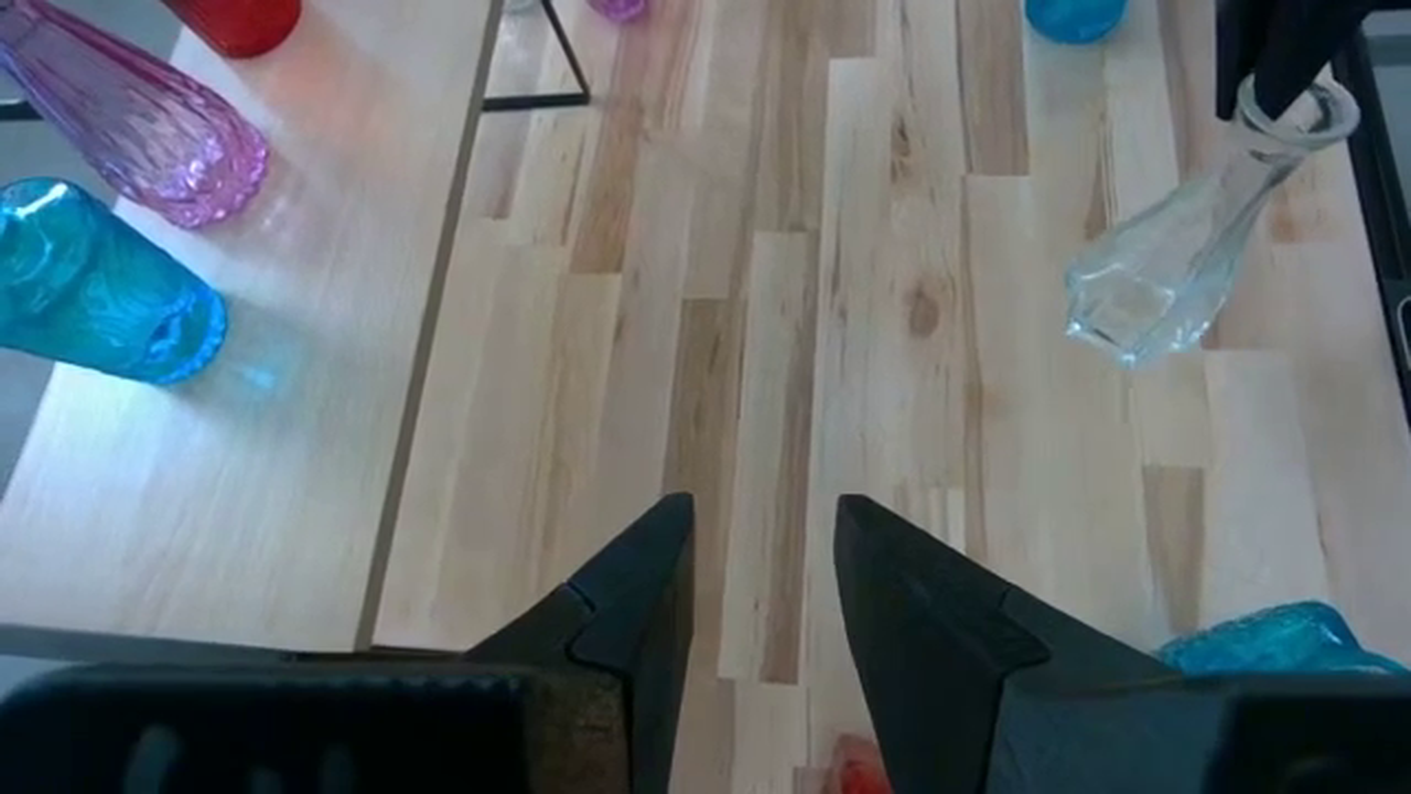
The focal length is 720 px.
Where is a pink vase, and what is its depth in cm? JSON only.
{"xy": [155, 129], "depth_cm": 33.0}
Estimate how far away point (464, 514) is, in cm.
45.0
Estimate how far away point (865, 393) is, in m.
0.432
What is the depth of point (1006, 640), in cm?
6.4
